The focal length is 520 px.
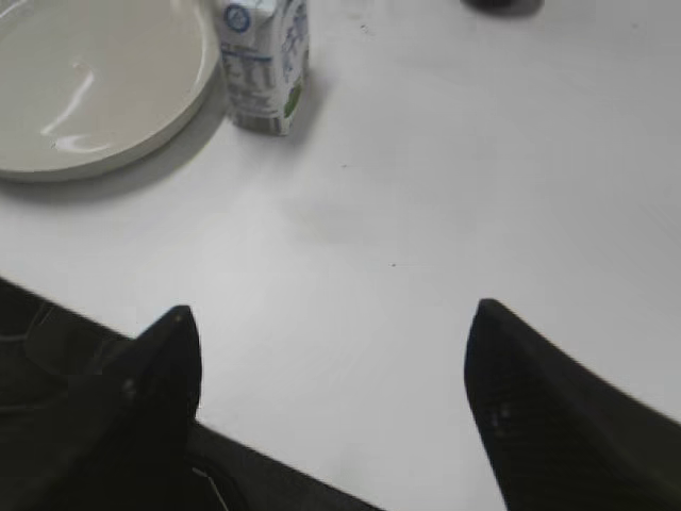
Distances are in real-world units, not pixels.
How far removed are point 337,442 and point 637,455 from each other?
8.93 inches

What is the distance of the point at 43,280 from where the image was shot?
0.320 m

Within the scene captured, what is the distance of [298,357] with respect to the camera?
293 millimetres

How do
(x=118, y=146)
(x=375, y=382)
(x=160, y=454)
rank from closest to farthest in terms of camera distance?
(x=160, y=454) → (x=375, y=382) → (x=118, y=146)

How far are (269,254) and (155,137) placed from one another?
104 mm

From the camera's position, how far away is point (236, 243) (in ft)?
1.065

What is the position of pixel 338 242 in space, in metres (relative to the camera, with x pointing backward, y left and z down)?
(-0.322, 0.002, 0.004)

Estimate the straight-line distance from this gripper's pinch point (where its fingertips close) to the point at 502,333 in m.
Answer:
0.039

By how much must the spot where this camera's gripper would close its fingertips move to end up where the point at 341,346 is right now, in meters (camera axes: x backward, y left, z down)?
(-0.173, 0.000, 0.037)

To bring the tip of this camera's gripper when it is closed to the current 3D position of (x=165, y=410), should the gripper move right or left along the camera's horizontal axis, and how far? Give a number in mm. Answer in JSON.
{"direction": "left", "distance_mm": 32}

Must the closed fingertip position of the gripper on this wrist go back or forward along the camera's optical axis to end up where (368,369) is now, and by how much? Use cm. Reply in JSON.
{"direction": "forward", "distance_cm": 16.7}

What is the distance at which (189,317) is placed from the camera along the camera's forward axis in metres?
0.111

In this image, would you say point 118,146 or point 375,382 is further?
point 118,146

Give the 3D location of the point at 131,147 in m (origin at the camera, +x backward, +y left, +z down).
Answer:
(-0.323, 0.130, -0.055)

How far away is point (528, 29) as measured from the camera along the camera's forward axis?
380 millimetres

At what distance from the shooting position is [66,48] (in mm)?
392

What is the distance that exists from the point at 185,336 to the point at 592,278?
266 millimetres

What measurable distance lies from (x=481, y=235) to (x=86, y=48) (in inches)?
12.49

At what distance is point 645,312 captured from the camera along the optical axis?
0.974 ft

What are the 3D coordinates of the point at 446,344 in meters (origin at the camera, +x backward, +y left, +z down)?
(-0.292, -0.058, 0.061)

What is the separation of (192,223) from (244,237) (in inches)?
1.41

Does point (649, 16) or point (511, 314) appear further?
point (649, 16)

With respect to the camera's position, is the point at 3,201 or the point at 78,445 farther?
the point at 3,201

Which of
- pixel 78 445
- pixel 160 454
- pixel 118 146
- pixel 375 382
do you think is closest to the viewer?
pixel 78 445

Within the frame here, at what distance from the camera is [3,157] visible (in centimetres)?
33.5

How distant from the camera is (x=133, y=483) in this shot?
8.4 centimetres
